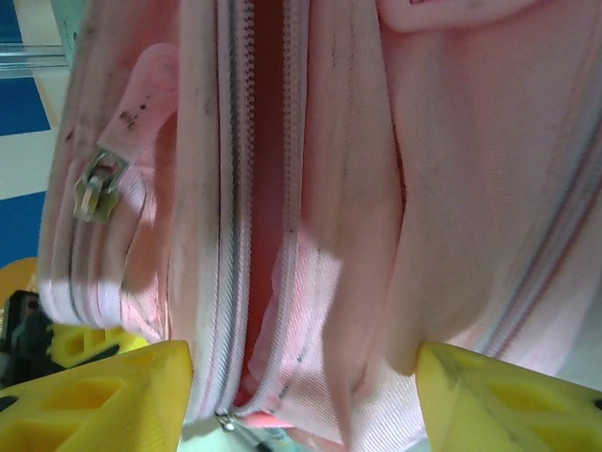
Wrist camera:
I'd like the distance from the camera to the open zip at (229, 188). 3.2in.
The spot at (269, 111) is how far from the camera? 3.2in.
Judging by depth only, is the spot at (316, 403) nearer to the viewer than the spot at (369, 156)? (yes/no) No.
how far away is the spot at (358, 25) from the camera in this shot 3.0in.
